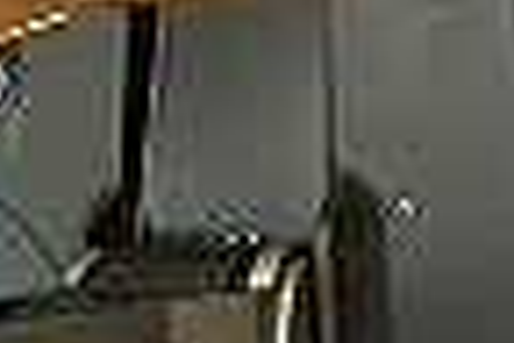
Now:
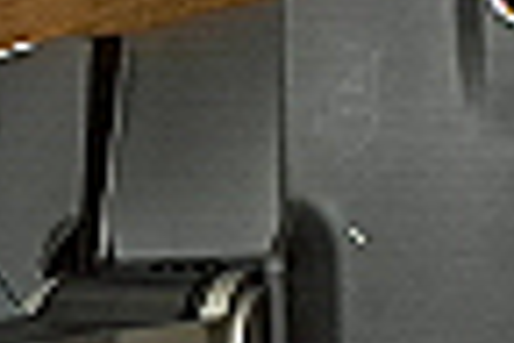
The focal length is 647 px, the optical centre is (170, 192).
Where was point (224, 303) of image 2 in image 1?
[271, 274]
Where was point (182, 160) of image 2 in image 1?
[222, 131]
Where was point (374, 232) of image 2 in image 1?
[425, 203]
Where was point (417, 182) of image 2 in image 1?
[471, 150]
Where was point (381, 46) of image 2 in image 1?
[433, 9]
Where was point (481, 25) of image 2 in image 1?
out of view
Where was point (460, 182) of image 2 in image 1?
out of view
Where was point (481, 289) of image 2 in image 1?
out of view
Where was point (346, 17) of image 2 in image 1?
out of view
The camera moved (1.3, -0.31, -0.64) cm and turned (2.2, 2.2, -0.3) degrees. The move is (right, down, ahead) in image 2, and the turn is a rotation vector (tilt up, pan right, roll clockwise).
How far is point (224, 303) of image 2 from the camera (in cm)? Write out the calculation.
In image 1: (271, 274)
Lens distortion: small
Corrected for the turn = (271, 274) rotated by (-2.2, -2.2, 0.3) degrees = (246, 299)
Disparity in x = 246 - 224 = 22 px
Pixels from centre = 246 - 170 = 76 px
Depth = (focal length * move right - pixels from centre * move ahead) / disparity = (647 * 1.3 - 76 * (-0.64)) / 22 = (841.1 - (-48.64)) / 22 = 889.74 / 22 = 40.4 cm
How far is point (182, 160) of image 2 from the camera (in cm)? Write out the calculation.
In image 1: (222, 131)
Lens distortion: small
Corrected for the turn = (222, 131) rotated by (-2.2, -2.2, 0.3) degrees = (197, 156)
Disparity in x = 197 - 182 = 15 px
Pixels from centre = 197 - 170 = 27 px
Depth = (focal length * move right - pixels from centre * move ahead) / disparity = (647 * 1.3 - 27 * (-0.64)) / 15 = (841.1 - (-17.28)) / 15 = 858.38 / 15 = 57.2 cm
